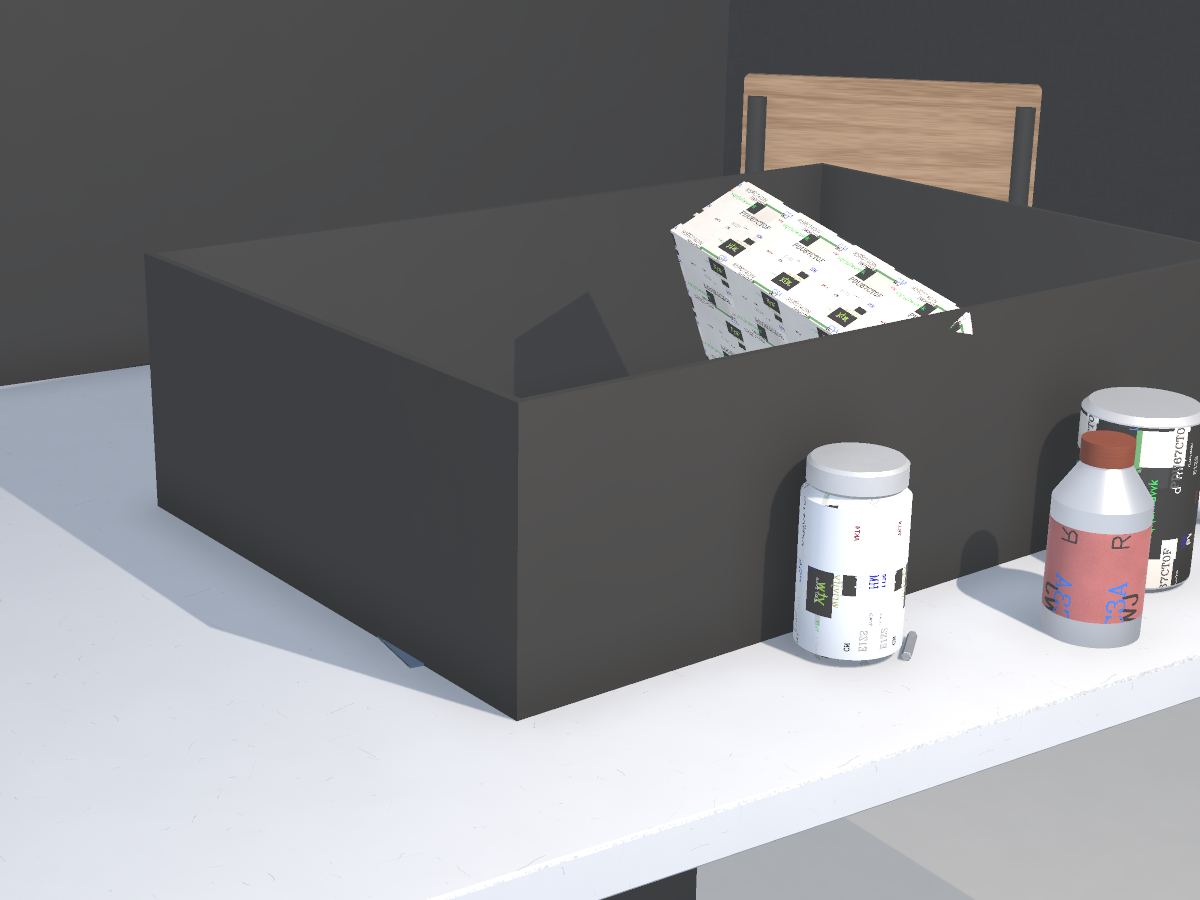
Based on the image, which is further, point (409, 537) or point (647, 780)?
point (409, 537)

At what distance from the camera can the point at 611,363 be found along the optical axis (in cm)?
152.4

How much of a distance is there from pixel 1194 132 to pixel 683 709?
2.997m

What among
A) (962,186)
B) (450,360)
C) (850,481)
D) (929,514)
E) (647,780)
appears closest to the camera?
(647,780)

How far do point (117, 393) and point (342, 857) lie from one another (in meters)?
0.755

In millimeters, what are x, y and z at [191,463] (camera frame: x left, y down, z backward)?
(259, 9, -1262)

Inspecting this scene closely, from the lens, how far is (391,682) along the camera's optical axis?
1.060m

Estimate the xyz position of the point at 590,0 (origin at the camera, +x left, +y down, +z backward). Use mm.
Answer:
(8, -401, -1778)

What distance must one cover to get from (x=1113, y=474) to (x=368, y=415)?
0.411 m

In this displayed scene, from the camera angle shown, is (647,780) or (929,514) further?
(929,514)

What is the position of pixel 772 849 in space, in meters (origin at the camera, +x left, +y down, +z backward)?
(-0.212, 0.491, -2.449)

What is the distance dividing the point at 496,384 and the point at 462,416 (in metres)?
0.454

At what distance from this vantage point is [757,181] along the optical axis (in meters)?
1.571

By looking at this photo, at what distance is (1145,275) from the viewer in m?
1.258

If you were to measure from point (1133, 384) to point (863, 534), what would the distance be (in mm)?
311

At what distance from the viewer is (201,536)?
126.1 cm

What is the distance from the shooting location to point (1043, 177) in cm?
380.7

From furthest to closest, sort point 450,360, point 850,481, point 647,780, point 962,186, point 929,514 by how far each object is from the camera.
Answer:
point 962,186 → point 450,360 → point 929,514 → point 850,481 → point 647,780

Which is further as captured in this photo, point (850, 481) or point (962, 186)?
point (962, 186)

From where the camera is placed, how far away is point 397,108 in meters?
1.699

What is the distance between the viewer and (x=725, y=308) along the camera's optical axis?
4.210 ft

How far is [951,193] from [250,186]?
0.570 meters

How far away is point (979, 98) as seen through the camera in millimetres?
2820
